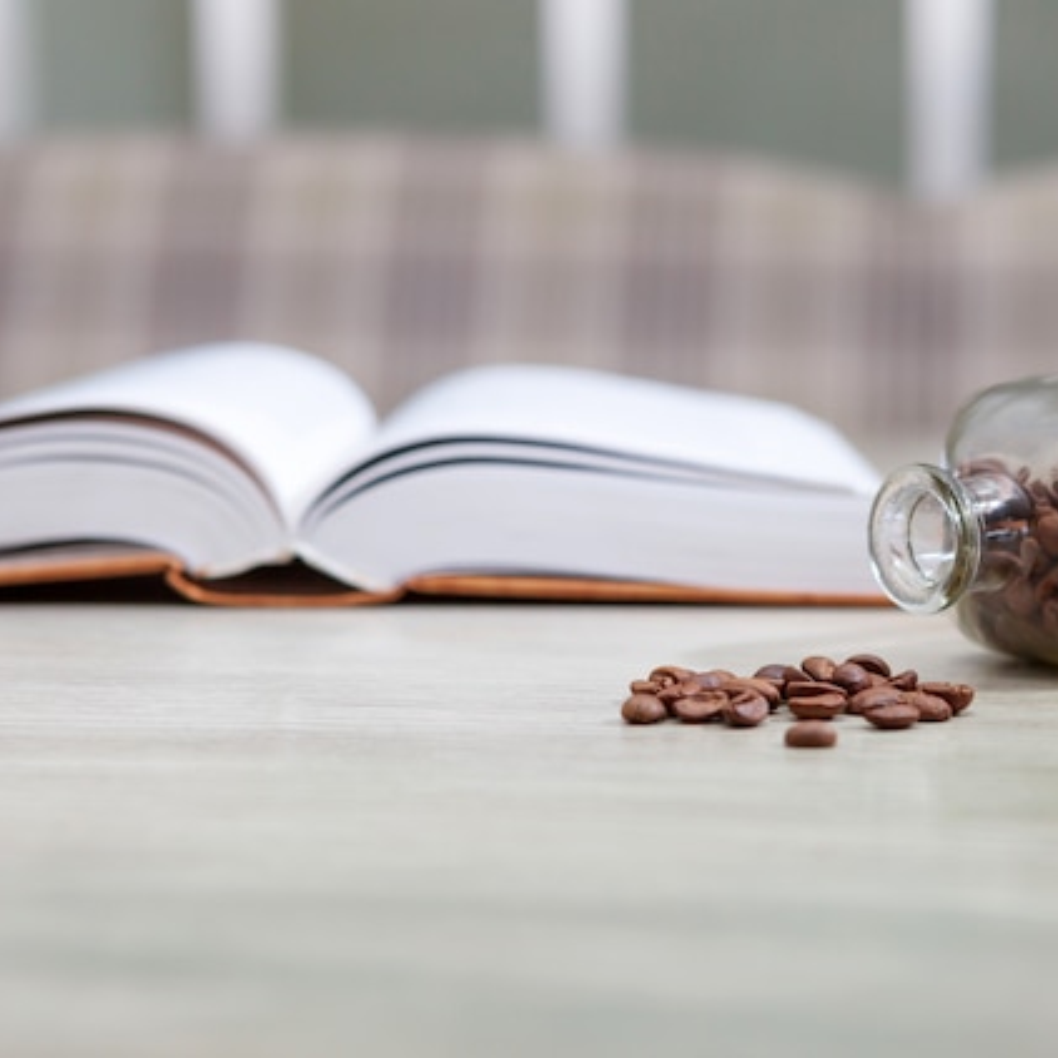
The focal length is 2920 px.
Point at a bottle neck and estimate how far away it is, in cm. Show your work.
Pixel: (941, 532)
Endpoints: (878, 580), (1011, 477)
Span in pixels = √((1011 - 878)² + (580 - 477)²) = 168 px
Physical span ≈ 3.2 cm
Depth = focal length × physical span / span in pixels = 2920 × 3.2 / 168 = 55.6 cm
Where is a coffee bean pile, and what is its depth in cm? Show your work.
Pixel: (796, 698)
Endpoints: (623, 703), (974, 695)
Span in pixels = √((974 - 623)² + (703 - 695)²) = 351 px
Physical span ≈ 6.3 cm
Depth = focal length × physical span / span in pixels = 2920 × 6.3 / 351 = 52.4 cm
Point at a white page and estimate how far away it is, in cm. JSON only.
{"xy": [209, 399], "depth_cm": 73.9}
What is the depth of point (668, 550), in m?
0.699
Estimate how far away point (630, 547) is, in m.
0.700
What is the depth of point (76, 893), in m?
0.410
